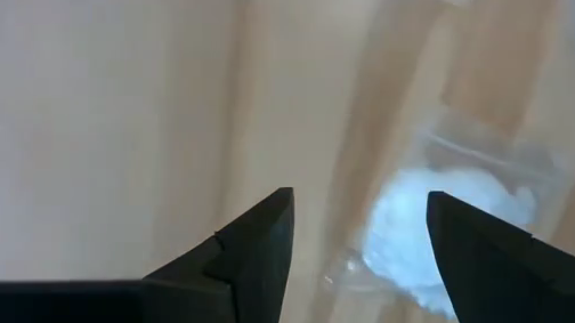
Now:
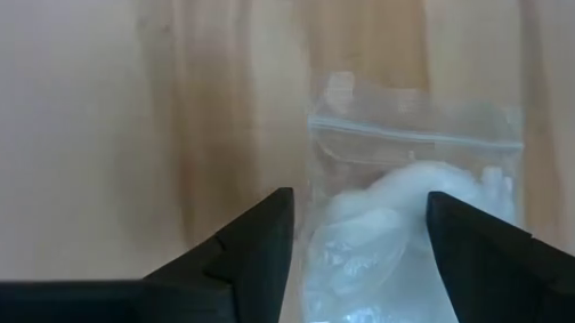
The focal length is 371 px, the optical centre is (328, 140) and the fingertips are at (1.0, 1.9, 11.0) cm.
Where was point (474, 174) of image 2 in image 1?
[507, 188]
